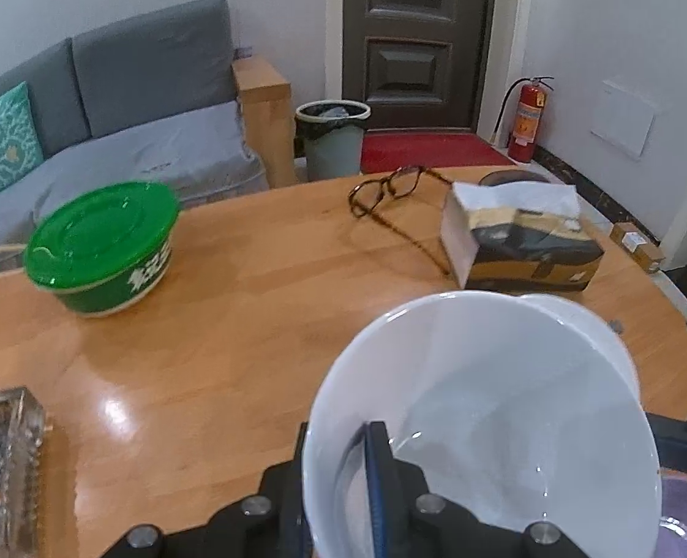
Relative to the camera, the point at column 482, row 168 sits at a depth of 23.3 in.
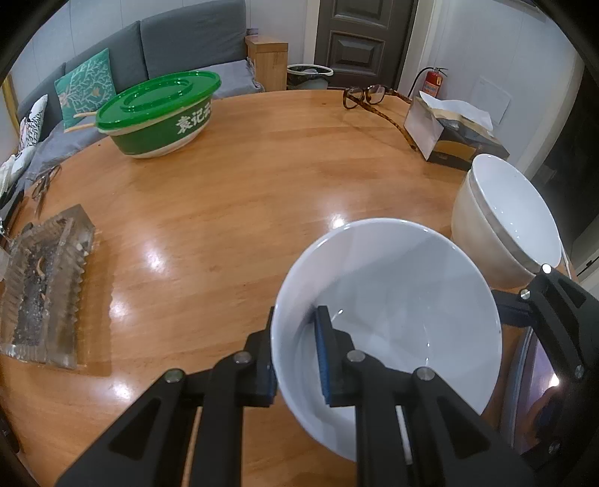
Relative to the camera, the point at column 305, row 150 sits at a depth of 9.7 in.
